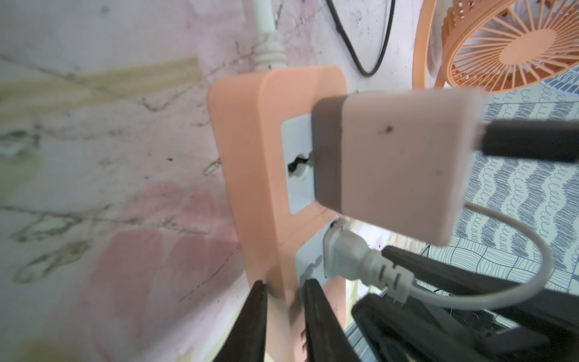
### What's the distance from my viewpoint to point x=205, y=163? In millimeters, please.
81 millimeters.

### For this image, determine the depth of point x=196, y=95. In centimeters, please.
7.4 centimeters.

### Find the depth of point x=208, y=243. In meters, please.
0.088 meters.

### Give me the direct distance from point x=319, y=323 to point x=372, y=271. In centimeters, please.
3.3 centimeters.

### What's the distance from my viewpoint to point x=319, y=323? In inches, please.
2.7 inches.

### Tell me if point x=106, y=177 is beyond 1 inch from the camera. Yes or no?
Yes.

